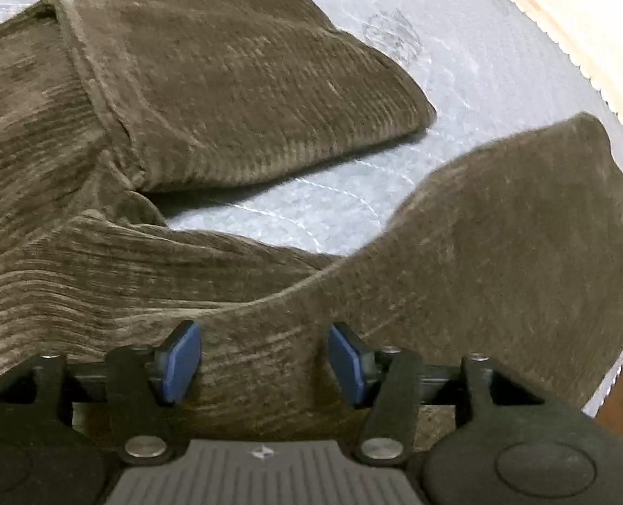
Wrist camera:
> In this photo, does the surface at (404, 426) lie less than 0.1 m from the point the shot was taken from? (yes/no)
yes
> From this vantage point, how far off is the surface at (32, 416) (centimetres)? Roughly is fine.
roughly 6 cm
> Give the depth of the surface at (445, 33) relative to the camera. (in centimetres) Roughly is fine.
roughly 47 cm
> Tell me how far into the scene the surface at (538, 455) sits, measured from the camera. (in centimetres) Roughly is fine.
roughly 6 cm
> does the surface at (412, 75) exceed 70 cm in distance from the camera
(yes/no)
no
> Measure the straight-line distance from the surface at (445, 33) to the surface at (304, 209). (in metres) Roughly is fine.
roughly 0.40 m
